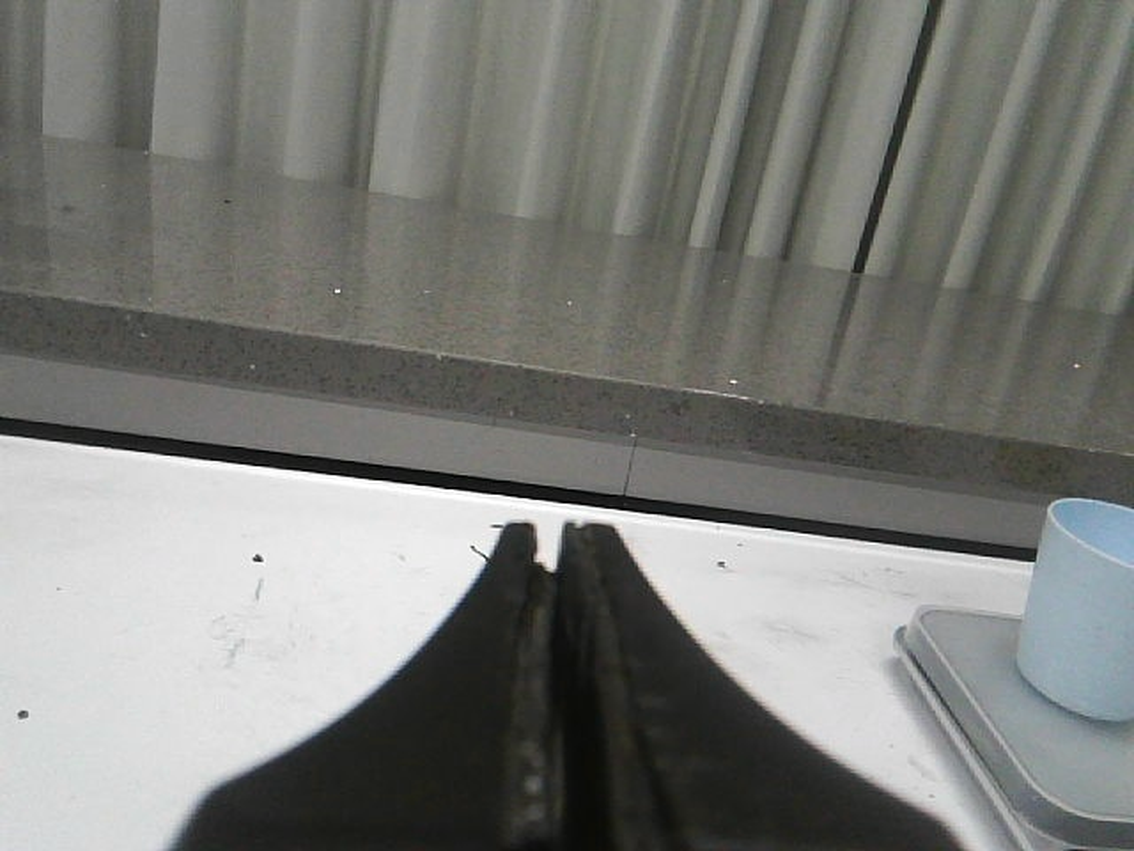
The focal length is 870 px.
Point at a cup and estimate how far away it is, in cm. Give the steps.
Location: (1076, 630)
Opposite edges: (1075, 499), (1075, 711)
Span in pixels = 711 - 499 = 212 px
Physical span ~ 10.0 cm
Depth = focal length * physical span / span in pixels = 870 * 10.0 / 212 = 41.0 cm
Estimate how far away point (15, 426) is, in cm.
57.0
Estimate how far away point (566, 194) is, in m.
1.201
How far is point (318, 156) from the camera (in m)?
1.164
